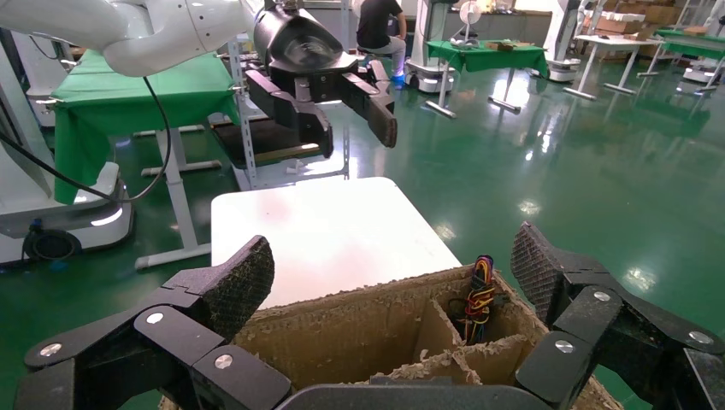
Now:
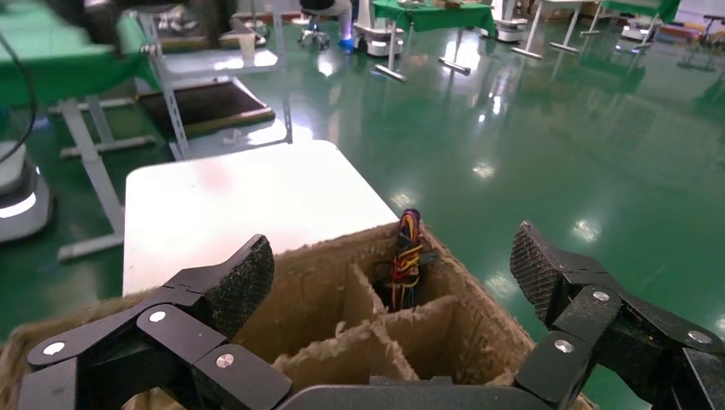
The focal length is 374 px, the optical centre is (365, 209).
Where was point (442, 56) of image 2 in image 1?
[491, 94]
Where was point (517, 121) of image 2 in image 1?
[567, 161]
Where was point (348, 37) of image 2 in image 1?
[400, 73]
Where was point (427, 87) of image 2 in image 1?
[476, 124]
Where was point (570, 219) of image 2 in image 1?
[624, 265]
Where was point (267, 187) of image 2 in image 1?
[333, 218]
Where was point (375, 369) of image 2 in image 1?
hidden
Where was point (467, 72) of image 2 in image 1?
[517, 110]
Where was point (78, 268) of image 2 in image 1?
[150, 277]
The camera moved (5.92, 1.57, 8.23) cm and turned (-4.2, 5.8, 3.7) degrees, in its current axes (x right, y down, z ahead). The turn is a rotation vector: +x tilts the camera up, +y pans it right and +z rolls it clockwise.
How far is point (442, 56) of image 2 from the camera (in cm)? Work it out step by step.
Match in image 1: (491, 94)
Lens distortion: small
Corrected for the turn = (491, 94) rotated by (4.2, -5.8, -3.7) degrees = (444, 60)
Disparity in y = 60 − 56 = 4 px, too small to triangulate
Depth by eye ≈ 456.1 cm
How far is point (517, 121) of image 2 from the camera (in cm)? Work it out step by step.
Match in image 1: (567, 161)
Lens distortion: small
Corrected for the turn = (567, 161) rotated by (4.2, -5.8, -3.7) degrees = (519, 124)
Disparity in y = 124 − 121 = 3 px, too small to triangulate
Depth by eye ≈ 315.7 cm
